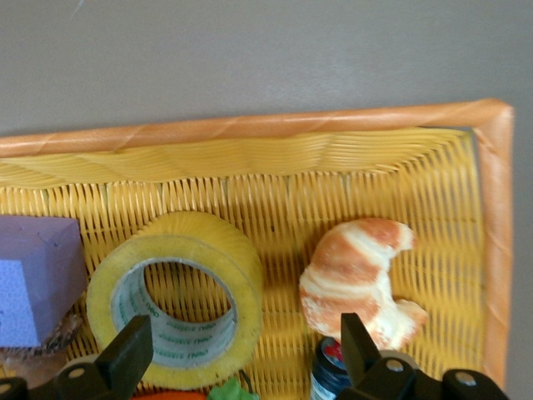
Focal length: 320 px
If this photo were placed immediately to the left of another photo, would the tape at [171, 297] be closer to the join than to this photo's outer edge?
no

Which direction word would guide someone correctly about where the croissant at [358, 279] is relative to the tape at [171, 297], right or left?
right

